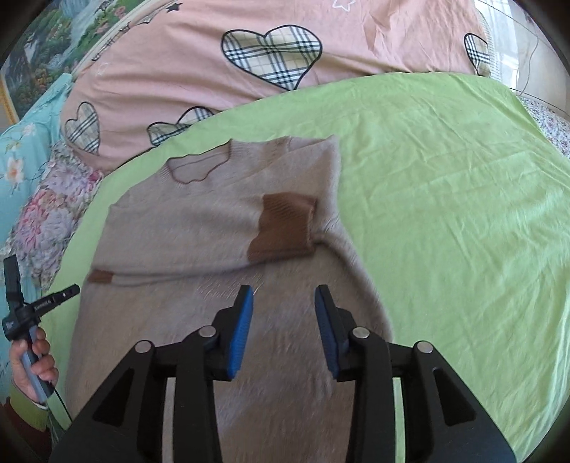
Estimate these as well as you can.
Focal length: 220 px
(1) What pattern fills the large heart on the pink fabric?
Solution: The heart is filled with a dark and white plaid check.
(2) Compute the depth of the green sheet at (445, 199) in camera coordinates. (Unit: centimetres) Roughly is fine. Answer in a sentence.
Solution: Relative to the camera, the green sheet at (445, 199) sits at a depth of 19 cm.
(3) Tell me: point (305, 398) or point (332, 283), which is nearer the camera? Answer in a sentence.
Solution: Between point (305, 398) and point (332, 283), the lens is nearest to point (305, 398).
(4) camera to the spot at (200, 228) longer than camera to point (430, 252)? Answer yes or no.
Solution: Yes.
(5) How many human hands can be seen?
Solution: One
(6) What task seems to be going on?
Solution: Folding a garment on a bed
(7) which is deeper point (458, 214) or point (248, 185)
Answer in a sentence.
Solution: Of point (458, 214) and point (248, 185), the one with the larger depth is point (248, 185).
